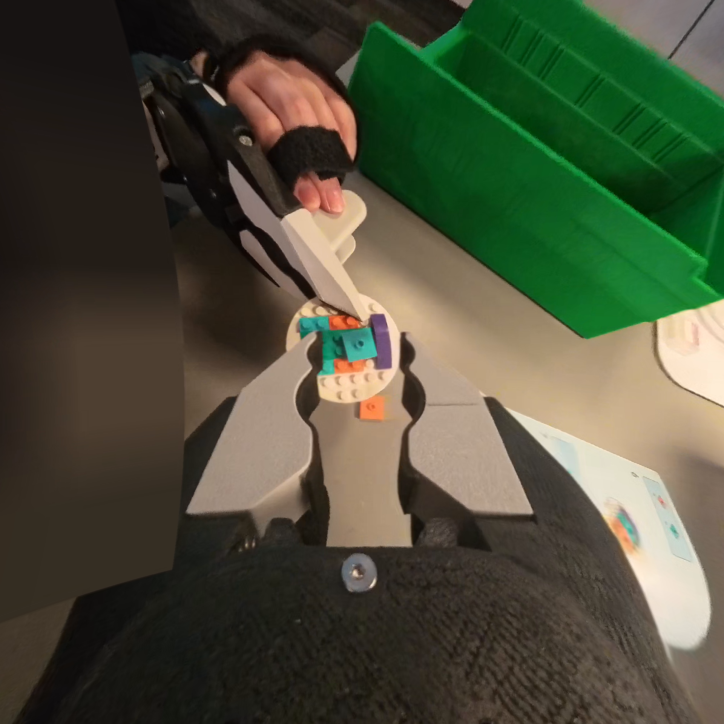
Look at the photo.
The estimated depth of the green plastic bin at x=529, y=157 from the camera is 186 mm.
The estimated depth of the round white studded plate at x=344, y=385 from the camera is 159 mm.
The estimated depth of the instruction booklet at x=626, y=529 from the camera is 200 mm.
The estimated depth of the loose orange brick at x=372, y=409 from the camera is 208 mm.
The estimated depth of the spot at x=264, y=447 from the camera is 78 mm.
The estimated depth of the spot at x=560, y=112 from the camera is 309 mm.
